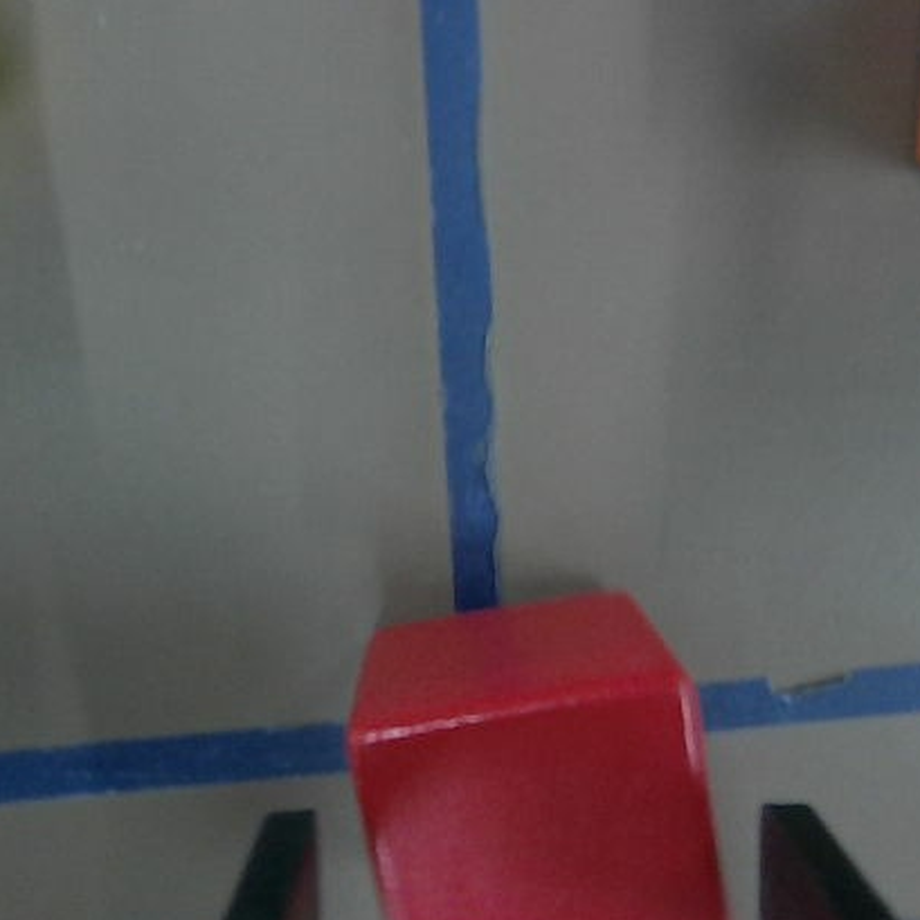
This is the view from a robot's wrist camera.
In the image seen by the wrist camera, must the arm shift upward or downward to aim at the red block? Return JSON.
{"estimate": "up"}
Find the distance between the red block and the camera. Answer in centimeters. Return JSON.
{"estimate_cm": 14.6}
